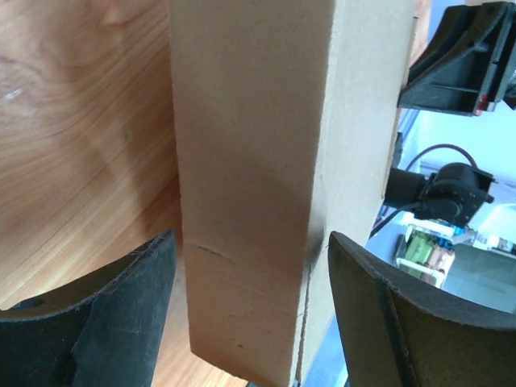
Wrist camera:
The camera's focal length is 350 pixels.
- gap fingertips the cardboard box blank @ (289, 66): 73 mm
